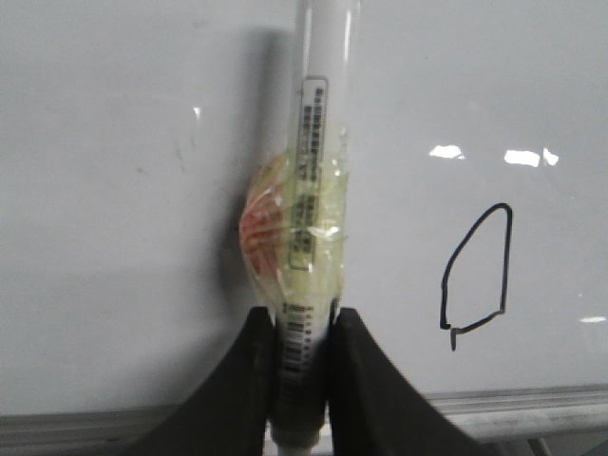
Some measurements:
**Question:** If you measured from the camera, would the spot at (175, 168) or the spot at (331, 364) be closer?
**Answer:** Of the spot at (175, 168) and the spot at (331, 364), the lower depth value goes to the spot at (331, 364).

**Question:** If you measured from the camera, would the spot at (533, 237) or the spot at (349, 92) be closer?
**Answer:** Of the spot at (533, 237) and the spot at (349, 92), the lower depth value goes to the spot at (349, 92).

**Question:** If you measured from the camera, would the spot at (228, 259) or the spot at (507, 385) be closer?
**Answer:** Of the spot at (228, 259) and the spot at (507, 385), the lower depth value goes to the spot at (228, 259).

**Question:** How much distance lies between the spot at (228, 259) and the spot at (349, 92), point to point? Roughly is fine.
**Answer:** As the crow flies, the spot at (228, 259) to the spot at (349, 92) is 0.06 m.

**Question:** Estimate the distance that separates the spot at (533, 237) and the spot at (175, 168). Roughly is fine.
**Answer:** The real-world distance between the spot at (533, 237) and the spot at (175, 168) is approximately 0.13 m.

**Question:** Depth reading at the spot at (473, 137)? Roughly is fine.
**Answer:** The range from the camera to the spot at (473, 137) is 0.16 m.

